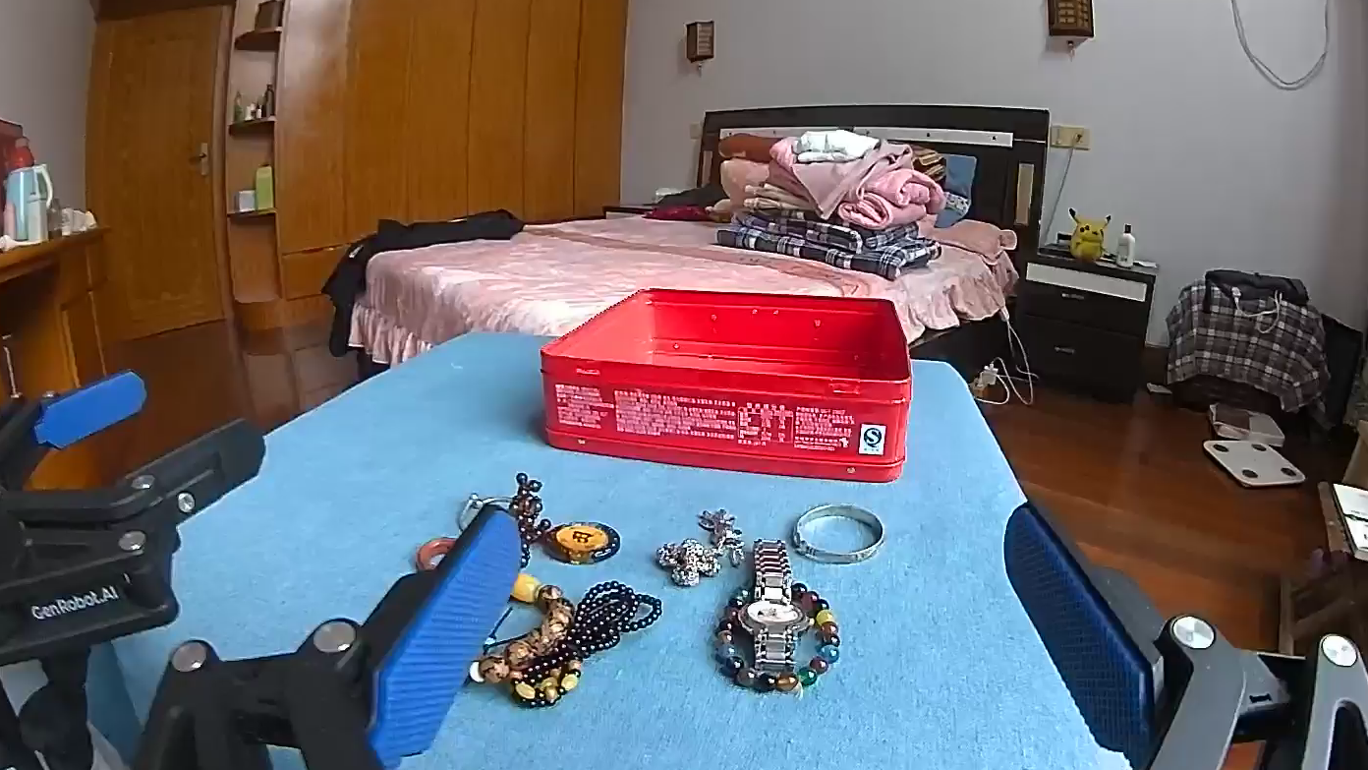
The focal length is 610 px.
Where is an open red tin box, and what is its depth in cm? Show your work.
Position in the image: (728, 387)
Edge pixels: (540, 371), (912, 393)
Size in the image = sqrt((912 - 540)**2 + (393 - 371)**2) = 373 px
True size ~ 23.5 cm
Depth = focal length * true size / size in the image = 610 * 23.5 / 373 = 38.4 cm
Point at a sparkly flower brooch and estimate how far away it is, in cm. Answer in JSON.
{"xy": [704, 549], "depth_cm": 27.5}
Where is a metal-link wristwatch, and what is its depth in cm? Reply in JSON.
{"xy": [773, 611], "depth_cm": 23.7}
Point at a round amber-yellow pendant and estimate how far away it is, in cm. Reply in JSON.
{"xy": [584, 540], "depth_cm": 28.4}
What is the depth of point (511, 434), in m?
0.406
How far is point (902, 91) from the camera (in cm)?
256.7
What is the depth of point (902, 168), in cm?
153.6
